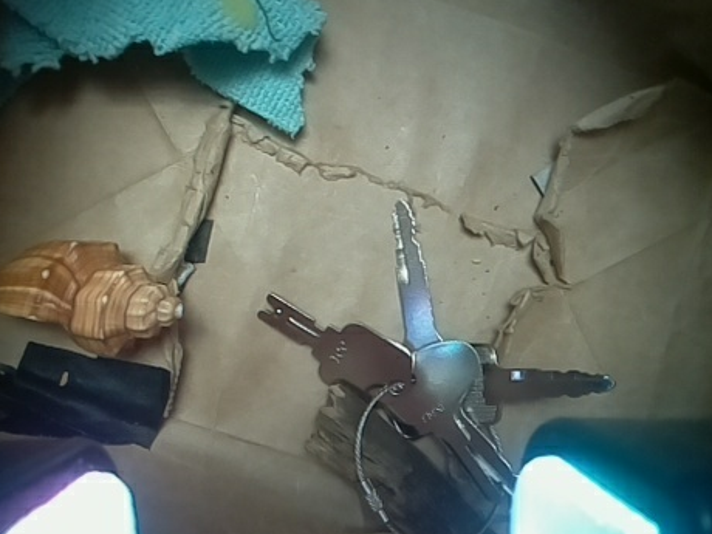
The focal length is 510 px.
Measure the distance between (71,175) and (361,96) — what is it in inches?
3.72

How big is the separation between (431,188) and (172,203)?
81mm

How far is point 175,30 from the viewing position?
0.129 meters

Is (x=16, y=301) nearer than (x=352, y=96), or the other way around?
(x=16, y=301)

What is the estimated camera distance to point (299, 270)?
162mm

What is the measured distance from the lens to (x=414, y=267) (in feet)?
0.545

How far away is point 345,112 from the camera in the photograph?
0.165 m

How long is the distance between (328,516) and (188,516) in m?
0.044

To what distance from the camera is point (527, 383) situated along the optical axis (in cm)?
16.3

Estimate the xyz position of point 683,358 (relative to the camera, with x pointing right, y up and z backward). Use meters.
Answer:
(0.106, -0.029, -0.168)

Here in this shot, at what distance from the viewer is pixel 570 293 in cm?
17.1

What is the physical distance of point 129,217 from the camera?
0.151 meters

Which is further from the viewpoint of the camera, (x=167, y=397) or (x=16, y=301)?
(x=167, y=397)

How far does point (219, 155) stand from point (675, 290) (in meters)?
0.152

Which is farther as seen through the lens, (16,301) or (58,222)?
(58,222)

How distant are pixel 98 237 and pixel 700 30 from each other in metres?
0.197

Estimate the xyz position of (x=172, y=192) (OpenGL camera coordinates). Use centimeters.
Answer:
(-5.6, 2.3, -15.3)

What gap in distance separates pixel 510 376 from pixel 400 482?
0.047 meters

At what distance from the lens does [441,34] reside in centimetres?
16.9

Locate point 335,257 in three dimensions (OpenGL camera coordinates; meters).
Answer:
(-0.006, 0.003, -0.163)

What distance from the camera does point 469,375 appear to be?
159 millimetres

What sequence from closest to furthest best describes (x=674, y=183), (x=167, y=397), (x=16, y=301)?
(x=16, y=301) < (x=167, y=397) < (x=674, y=183)

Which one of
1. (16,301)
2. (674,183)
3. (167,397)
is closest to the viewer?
(16,301)
